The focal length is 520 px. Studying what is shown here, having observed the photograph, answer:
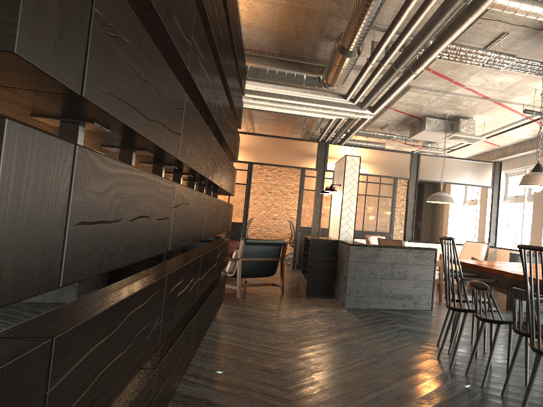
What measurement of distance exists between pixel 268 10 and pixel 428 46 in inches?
63.0

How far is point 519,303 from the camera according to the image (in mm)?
3048

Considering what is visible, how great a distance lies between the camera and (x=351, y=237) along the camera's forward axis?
791cm

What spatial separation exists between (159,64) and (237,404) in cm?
210

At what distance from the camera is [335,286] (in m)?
7.77

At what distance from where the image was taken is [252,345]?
471 centimetres

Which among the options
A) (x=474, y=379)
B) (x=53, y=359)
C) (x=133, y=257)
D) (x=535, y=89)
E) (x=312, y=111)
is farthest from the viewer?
(x=312, y=111)

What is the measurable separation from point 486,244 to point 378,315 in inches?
163

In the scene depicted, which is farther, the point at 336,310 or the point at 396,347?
the point at 336,310

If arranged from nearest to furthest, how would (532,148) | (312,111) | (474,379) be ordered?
(474,379) → (312,111) → (532,148)

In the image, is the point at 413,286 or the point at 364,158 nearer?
the point at 413,286

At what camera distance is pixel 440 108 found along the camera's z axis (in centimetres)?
828

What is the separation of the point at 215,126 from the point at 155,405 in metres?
2.01

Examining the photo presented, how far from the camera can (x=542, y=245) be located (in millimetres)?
8949

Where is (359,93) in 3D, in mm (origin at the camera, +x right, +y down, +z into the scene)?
(1068, -1395, 6638)

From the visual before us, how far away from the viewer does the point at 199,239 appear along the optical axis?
348 cm

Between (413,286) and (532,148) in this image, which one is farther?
(532,148)

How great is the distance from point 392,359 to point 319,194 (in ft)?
22.7

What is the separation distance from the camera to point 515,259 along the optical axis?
677 centimetres

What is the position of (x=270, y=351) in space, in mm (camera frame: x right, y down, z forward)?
(11, 1203, 4487)

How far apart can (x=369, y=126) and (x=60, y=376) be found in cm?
984

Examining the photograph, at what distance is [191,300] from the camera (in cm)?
338

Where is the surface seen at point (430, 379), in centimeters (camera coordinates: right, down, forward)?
(111, 127, 363)
